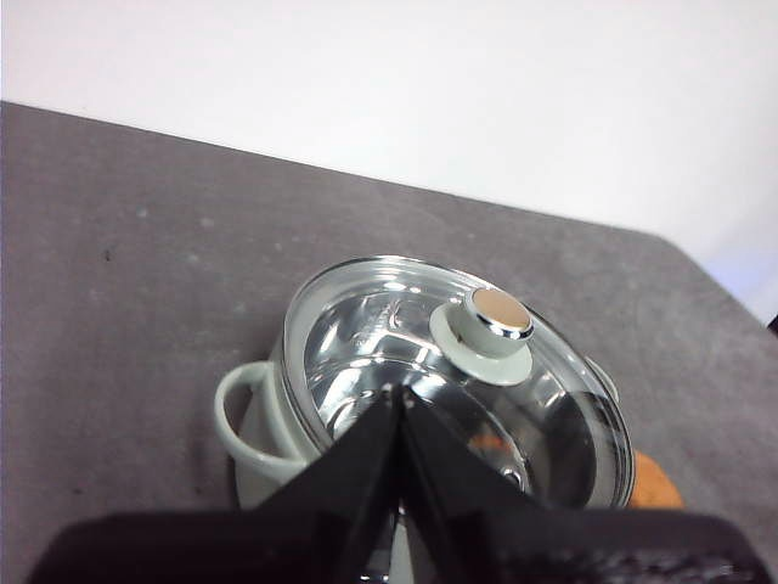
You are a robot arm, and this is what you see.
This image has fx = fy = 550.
**Question:** A robot must accept the correct claim about distance to the camera. Which does it accept: the lid is nearer or the pot handle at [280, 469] is nearer?
**Answer:** the pot handle is nearer

**Question:** Which of the lid or the pot handle could the wrist camera touch with a longer straight move?
**Answer:** the lid

